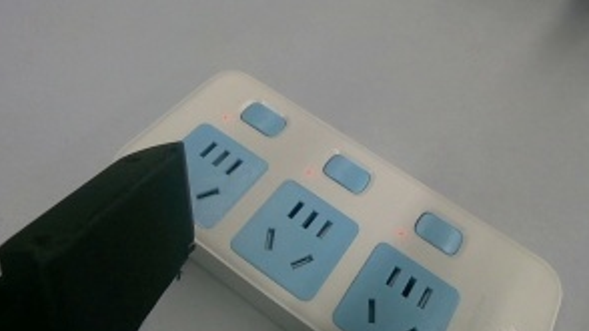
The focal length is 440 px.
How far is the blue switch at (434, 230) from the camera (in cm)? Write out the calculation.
Real size ≈ 1.8 cm
Edges: (418, 219), (460, 247)
Apparent size = √((460 - 418)² + (247 - 219)²) = 50 px
Distance from the camera = focal length · real size / apparent size = 440 · 1.8 / 50 = 15.8 cm
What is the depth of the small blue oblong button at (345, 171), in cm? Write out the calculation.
Real size ≈ 1.9 cm
Edges: (328, 160), (366, 186)
Apparent size = √((366 - 328)² + (186 - 160)²) = 46 px
Distance from the camera = focal length · real size / apparent size = 440 · 1.9 / 46 = 18.2 cm
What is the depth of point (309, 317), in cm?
14.0
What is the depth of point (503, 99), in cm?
25.6
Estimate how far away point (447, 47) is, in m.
0.275
